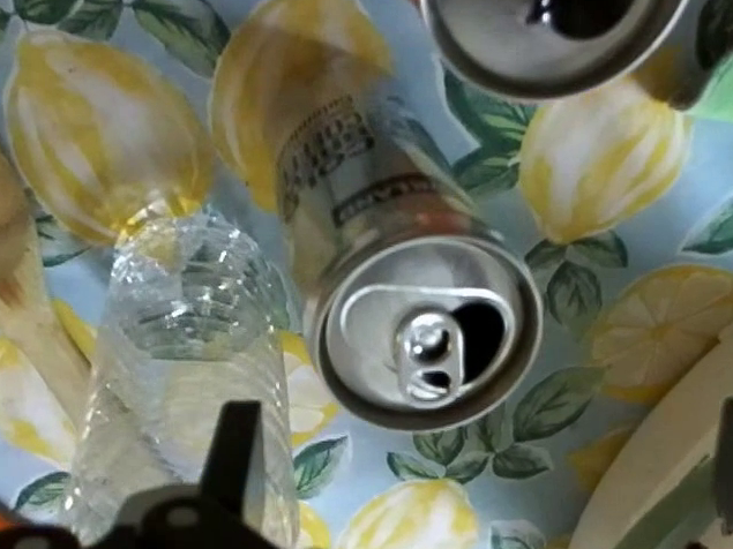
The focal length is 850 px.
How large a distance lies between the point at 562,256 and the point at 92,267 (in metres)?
0.201

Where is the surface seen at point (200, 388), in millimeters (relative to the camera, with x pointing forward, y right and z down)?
(247, -49, 34)

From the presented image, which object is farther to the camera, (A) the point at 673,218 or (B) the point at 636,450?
(B) the point at 636,450

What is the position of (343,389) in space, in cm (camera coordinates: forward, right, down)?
(20.4, -0.6, 2.8)

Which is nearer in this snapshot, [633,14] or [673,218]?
[633,14]

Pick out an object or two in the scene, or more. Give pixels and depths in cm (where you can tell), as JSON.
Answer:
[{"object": "clear plastic bottle", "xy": [181, 388]}, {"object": "printed can", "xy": [419, 303], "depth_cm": 19.5}]

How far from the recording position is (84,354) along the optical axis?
361 mm

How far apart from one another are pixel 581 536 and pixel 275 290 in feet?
0.713

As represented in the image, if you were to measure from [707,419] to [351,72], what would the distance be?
21.7cm

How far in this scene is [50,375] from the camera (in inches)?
14.01

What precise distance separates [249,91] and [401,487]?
0.704ft

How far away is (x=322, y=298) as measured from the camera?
194mm

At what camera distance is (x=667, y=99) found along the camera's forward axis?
348 millimetres

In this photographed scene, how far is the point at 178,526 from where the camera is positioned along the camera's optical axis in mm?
110

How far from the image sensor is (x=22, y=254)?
32.4 centimetres

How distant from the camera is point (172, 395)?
0.244 m

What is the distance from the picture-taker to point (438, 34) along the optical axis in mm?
170
